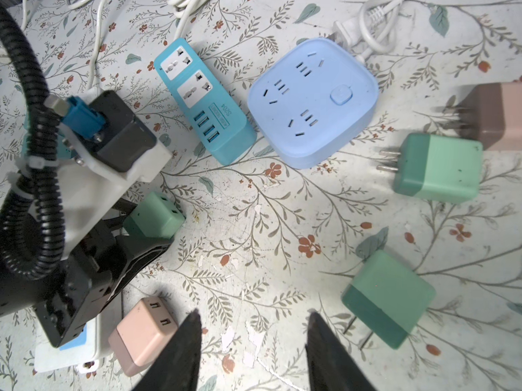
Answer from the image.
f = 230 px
- In a left-right mirrored copy of the photo, which side of the green plug at (439, 161) is the blue power strip at (226, 133) on, left or right?
- right
- In the camera's view, which way would the green plug at (439, 161) need to slide to line up with the blue power strip at (226, 133): left or right?
- left
